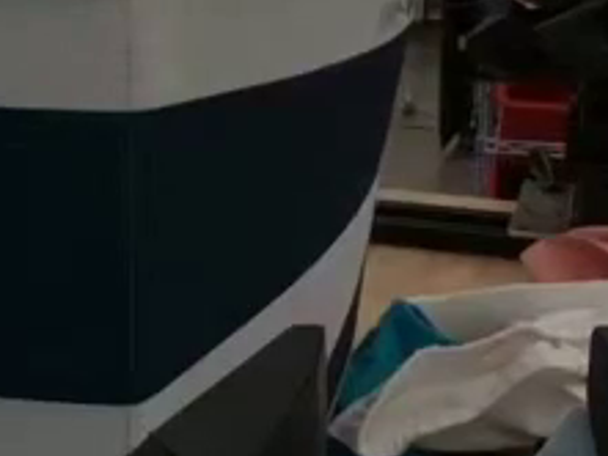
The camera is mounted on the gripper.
> which one is more distant the spot at (191, 314) or the spot at (499, 141)
The spot at (499, 141) sits farther back.
> How far is the spot at (598, 188) from me, looking through this camera?
28 in from the camera.
> i need the depth for the spot at (136, 347)
7 in.
> Estimate depth: the spot at (163, 9).
That's 6 in.
> Farther one, the spot at (548, 270) or the spot at (334, 34)?
The spot at (548, 270) is further away.
> Measure the straight-line distance from the spot at (136, 347) to the spot at (598, 188).
That's roughly 23 in.
